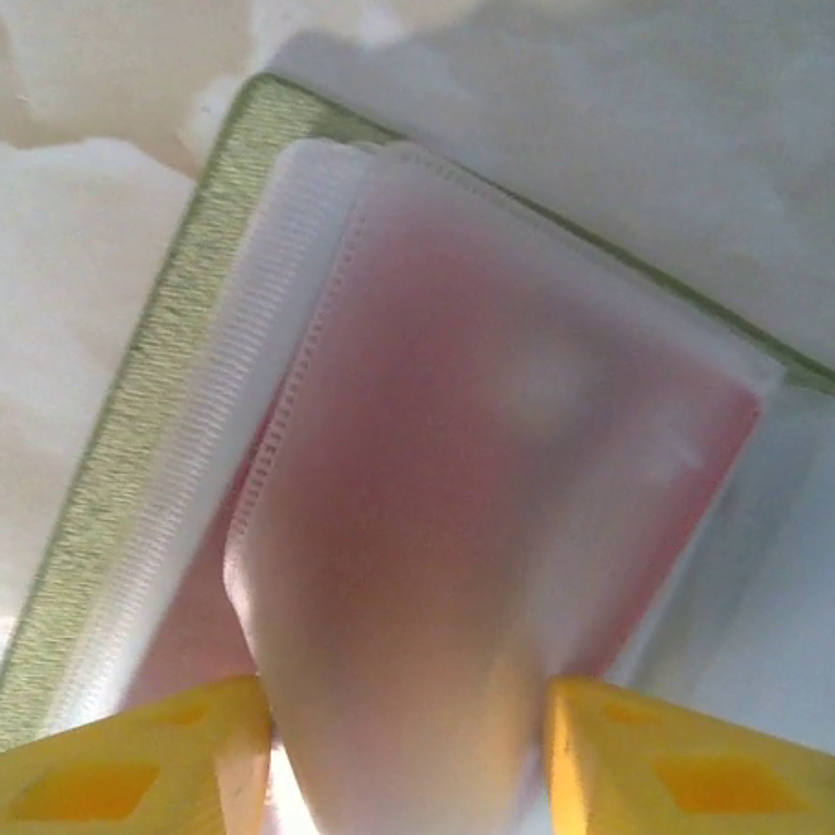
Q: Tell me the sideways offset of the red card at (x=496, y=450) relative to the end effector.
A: 0.4 inches right
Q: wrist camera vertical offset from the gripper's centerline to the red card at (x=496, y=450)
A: 1.3 inches up
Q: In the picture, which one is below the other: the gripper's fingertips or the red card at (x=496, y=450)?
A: the gripper's fingertips
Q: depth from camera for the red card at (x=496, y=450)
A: about 3.4 inches
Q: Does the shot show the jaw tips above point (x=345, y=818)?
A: yes
